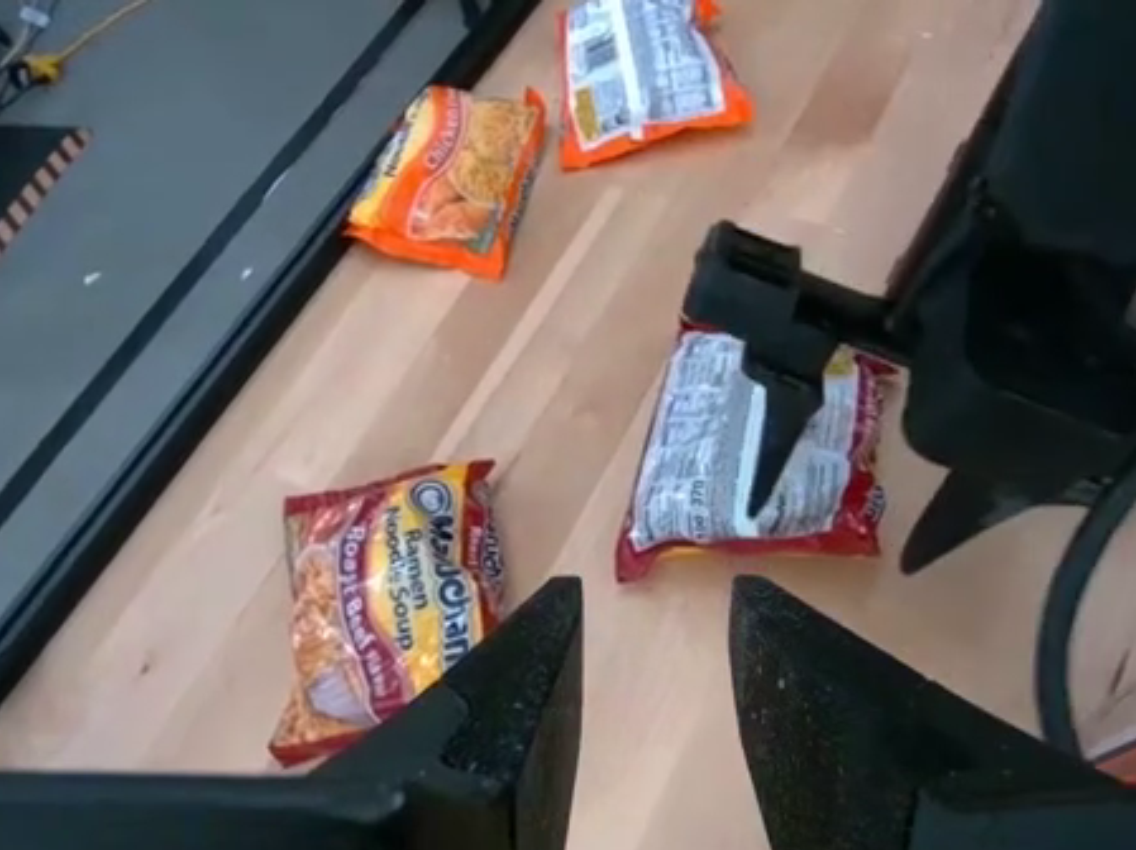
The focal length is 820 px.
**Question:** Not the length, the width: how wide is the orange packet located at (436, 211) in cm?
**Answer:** ~9.3cm

